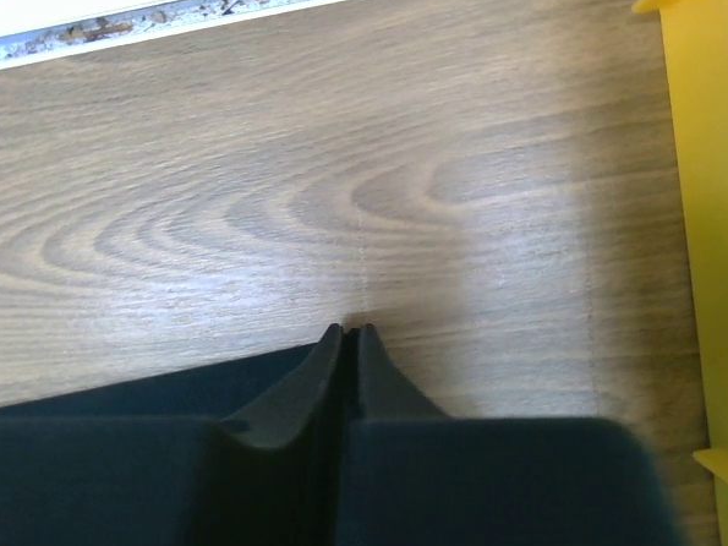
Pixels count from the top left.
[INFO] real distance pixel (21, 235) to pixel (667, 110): 20.8 cm
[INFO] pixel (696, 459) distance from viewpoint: 13.1 cm
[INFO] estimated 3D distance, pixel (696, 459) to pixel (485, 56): 12.9 cm
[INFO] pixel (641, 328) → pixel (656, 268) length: 1.8 cm
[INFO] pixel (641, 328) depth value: 14.3 cm
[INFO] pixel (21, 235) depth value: 16.3 cm
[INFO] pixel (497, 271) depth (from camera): 14.7 cm
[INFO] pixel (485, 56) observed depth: 14.2 cm
